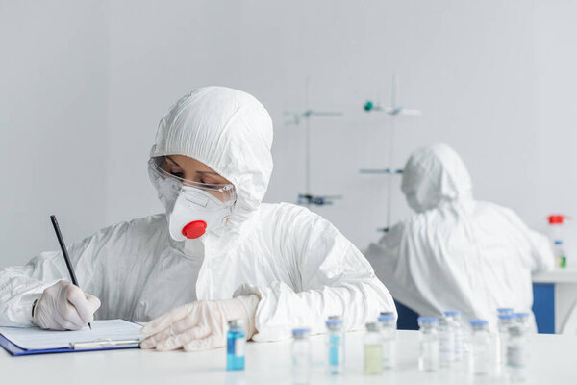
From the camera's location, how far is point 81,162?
3.25m

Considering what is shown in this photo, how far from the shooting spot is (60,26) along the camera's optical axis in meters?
3.10

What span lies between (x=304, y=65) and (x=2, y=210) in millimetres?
2047

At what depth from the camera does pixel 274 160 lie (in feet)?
13.6

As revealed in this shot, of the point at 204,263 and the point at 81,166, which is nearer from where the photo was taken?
the point at 204,263

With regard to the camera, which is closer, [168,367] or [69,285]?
[168,367]

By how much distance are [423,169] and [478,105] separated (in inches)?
40.7

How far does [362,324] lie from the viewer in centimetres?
132

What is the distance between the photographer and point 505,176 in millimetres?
3941

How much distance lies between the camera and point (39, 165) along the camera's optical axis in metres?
2.97

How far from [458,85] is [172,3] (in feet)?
5.60

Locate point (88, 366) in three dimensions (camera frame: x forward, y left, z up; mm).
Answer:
(1021, 297, -258)

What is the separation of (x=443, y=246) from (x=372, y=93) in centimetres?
149

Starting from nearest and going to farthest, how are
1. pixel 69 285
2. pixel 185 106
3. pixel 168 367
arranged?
pixel 168 367 < pixel 69 285 < pixel 185 106

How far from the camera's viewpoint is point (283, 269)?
163 centimetres

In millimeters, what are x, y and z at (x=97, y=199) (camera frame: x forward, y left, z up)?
(3418, 951, -36)

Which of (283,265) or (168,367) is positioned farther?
(283,265)

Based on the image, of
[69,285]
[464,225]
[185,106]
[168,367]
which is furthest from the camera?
[464,225]

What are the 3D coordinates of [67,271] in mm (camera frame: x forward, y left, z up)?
(1605, 516, -186)

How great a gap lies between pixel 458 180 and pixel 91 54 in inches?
73.4

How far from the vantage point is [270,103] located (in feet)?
13.7

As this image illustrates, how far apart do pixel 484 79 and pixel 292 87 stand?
1126 mm

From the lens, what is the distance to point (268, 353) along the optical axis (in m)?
1.11
